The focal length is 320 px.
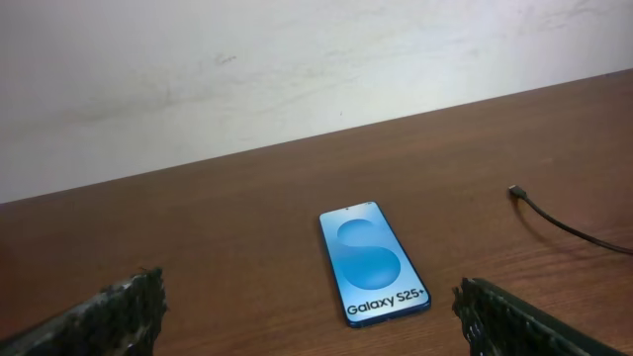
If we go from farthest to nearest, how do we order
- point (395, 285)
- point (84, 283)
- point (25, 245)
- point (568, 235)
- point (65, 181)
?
point (65, 181), point (25, 245), point (84, 283), point (568, 235), point (395, 285)

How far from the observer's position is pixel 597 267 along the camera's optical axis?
277 mm

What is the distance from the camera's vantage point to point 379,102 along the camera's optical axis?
61.0 centimetres

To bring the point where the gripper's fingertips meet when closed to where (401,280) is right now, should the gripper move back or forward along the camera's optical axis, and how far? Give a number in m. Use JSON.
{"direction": "forward", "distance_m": 0.198}

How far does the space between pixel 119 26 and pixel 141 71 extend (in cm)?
7.1

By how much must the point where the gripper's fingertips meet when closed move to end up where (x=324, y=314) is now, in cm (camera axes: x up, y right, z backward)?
(-8.7, 0.8, -18.8)

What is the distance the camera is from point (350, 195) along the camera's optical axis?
43.6cm

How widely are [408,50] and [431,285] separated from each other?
0.430 metres

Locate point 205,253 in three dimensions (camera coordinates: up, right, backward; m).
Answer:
(-0.090, -0.134, -0.384)

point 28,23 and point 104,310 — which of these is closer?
point 104,310

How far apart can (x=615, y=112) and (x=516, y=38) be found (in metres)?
0.201

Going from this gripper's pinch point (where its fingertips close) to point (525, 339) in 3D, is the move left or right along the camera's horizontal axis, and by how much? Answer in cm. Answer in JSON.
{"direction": "right", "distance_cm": 4.7}

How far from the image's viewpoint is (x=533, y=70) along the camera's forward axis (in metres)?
0.616

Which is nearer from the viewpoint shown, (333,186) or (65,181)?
(333,186)

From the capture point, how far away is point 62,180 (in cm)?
60.4

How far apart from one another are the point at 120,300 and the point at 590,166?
50.8 cm

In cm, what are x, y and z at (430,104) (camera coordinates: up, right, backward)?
(14.5, 22.1, -62.4)

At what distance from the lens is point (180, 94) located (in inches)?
21.89

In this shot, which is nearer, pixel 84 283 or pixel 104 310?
pixel 104 310

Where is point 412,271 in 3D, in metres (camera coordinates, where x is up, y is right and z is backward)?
(-0.086, 0.089, -0.298)

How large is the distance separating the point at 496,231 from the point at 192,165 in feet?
1.684

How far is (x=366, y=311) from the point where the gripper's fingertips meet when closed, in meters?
0.199

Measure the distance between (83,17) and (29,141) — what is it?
9.82 inches

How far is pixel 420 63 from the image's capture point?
1.910ft

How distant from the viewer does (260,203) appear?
45.7 centimetres

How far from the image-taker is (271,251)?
0.367m

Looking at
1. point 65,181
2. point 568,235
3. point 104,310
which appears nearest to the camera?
point 104,310
